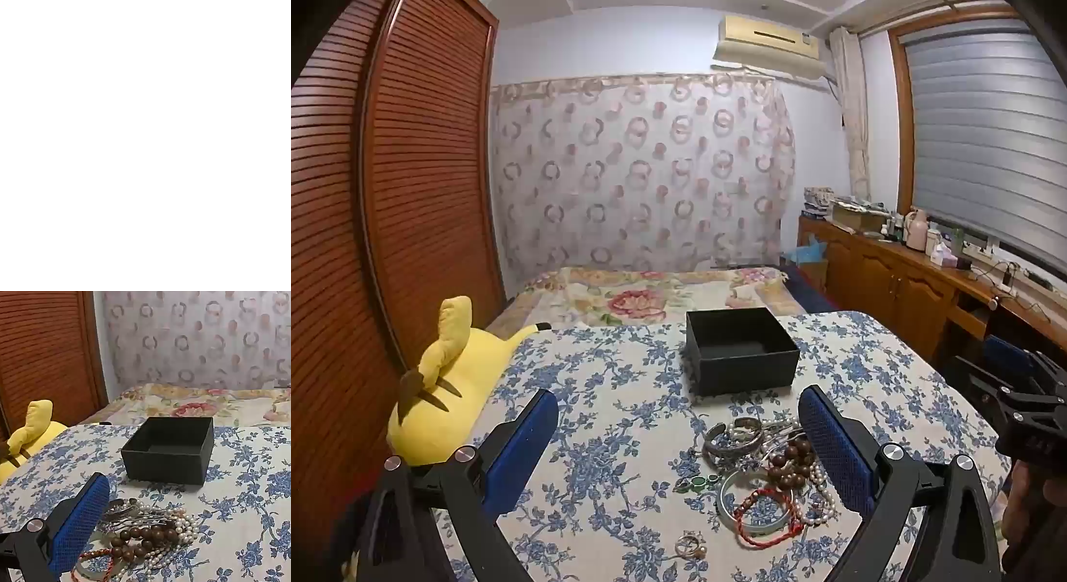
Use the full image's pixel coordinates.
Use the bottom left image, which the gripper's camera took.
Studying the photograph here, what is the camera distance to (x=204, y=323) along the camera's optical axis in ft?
6.395

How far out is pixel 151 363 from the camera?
91.38 inches

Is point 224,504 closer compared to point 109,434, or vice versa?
point 224,504

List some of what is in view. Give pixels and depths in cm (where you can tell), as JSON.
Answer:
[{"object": "pearl strand", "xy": [165, 555]}, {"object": "red cord bracelet", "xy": [92, 572]}, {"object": "open black box", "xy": [169, 450]}, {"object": "yellow plush toy", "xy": [26, 438], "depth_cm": 74.2}]

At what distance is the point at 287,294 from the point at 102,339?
1.868m

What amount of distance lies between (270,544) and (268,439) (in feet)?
0.813

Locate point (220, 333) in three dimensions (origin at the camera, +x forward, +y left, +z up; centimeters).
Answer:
(194.1, -65.4, 93.9)

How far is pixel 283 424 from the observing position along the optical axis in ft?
3.245

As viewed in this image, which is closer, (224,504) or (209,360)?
(224,504)

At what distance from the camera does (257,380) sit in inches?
78.97

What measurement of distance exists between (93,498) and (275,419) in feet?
3.765

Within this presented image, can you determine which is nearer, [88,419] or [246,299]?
[88,419]

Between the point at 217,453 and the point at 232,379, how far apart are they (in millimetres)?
1902

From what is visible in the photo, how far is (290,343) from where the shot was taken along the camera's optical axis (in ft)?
5.614

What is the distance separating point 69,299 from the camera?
1.196m

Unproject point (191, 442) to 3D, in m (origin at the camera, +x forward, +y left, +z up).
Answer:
(0.452, -0.089, -0.012)

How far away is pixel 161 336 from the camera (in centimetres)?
215.0

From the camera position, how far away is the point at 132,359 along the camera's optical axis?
2.378 meters
